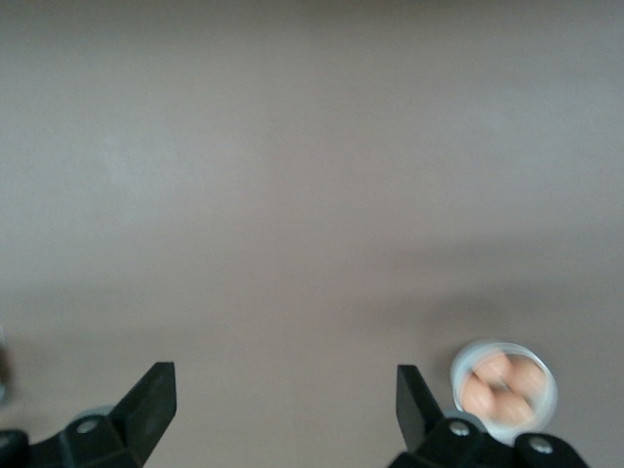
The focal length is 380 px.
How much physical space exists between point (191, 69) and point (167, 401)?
428 mm

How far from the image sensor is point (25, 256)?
19.30 inches

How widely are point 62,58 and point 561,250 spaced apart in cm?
67.5

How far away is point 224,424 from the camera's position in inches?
20.26

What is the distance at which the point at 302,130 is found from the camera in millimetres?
470

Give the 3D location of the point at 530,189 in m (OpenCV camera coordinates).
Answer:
(0.276, -0.059, 0.478)

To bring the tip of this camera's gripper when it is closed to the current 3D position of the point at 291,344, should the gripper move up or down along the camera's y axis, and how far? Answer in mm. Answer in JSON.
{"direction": "down", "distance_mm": 86}

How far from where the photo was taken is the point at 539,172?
0.475 metres

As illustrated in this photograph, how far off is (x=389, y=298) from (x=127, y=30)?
46.9 cm

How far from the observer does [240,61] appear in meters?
0.461

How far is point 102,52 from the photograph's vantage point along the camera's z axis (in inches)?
18.13

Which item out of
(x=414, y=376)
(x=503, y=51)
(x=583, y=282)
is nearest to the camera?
(x=414, y=376)

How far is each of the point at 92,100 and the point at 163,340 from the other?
320 mm

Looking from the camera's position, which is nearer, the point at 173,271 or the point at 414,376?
the point at 414,376

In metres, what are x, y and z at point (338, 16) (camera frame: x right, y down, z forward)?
(0.030, -0.267, 0.455)

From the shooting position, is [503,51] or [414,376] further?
[503,51]

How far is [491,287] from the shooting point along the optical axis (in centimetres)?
49.2

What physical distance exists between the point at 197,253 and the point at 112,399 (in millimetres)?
238

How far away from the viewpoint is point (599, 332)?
499 mm

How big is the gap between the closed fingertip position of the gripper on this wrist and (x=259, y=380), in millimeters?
375

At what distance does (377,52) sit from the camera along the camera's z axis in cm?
45.9

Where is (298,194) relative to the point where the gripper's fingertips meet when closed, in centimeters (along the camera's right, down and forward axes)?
(-0.9, -11.2, 31.6)

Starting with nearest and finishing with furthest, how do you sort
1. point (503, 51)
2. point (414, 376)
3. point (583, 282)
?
point (414, 376), point (503, 51), point (583, 282)

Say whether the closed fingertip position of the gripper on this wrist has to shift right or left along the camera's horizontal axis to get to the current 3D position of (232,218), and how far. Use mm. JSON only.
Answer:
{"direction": "left", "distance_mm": 94}

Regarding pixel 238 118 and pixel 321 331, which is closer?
pixel 238 118

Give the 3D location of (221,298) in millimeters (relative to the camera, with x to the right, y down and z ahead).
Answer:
(-121, 83, 495)

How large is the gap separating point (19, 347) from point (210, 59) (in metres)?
0.457
